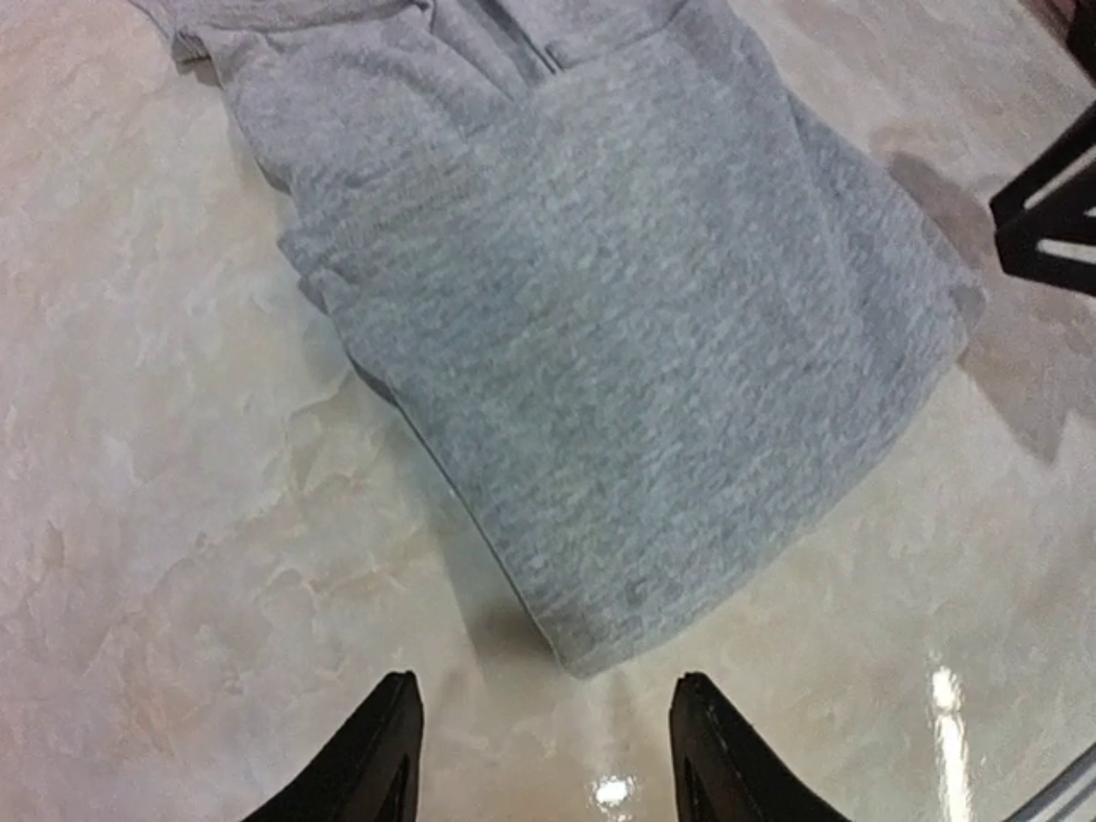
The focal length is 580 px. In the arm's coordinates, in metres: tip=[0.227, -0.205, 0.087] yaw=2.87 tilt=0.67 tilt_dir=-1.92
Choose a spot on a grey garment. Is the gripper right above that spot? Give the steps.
Grey garment: pixel (653, 312)
Where the gripper would land: (530, 629)
Offset right in the image ≈ 0.040 m
Offset up in the image ≈ 0.102 m
Image right, in the arm's axes = (cos(yaw), sin(yaw)) = (cos(2.87), sin(2.87)) = (-0.963, 0.268)
Image up, in the arm's axes = (-sin(yaw), cos(yaw)) = (-0.268, -0.963)
Move = offset right · image right + offset up · image up = 0.040 · (-0.963, 0.268) + 0.102 · (-0.268, -0.963) = (-0.066, -0.088) m
New position = tip + move = (0.227, -0.205) + (-0.066, -0.088) = (0.161, -0.293) m
Distance to move = √((-0.066)² + (-0.088)²) = 0.110 m
Lined up (within 0.02 m)? 0.110 ≥ 0.02, so no
